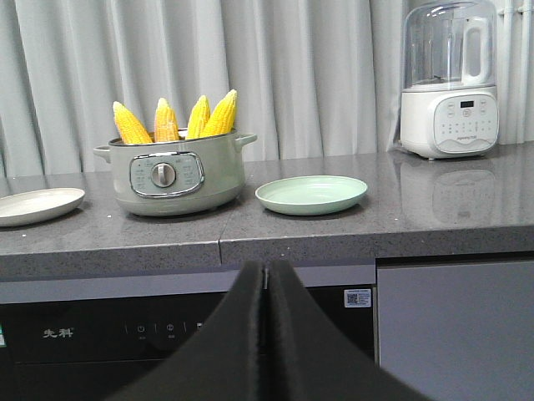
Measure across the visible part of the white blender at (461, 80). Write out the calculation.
Physical span ≈ 23.2 cm
Opposite edges: (403, 80), (496, 80)
Span in pixels = 496 - 403 = 93 px
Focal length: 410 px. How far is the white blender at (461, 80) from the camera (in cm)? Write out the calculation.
Distance = focal length × physical span / span in pixels = 410 × 23.2 / 93 = 102.3 cm
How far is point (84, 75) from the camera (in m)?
1.194
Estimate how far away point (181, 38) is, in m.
1.171
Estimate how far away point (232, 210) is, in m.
0.753
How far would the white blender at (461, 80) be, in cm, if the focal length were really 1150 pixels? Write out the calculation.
Distance = focal length × physical span / span in pixels = 1150 × 23.2 / 93 = 286.9 cm
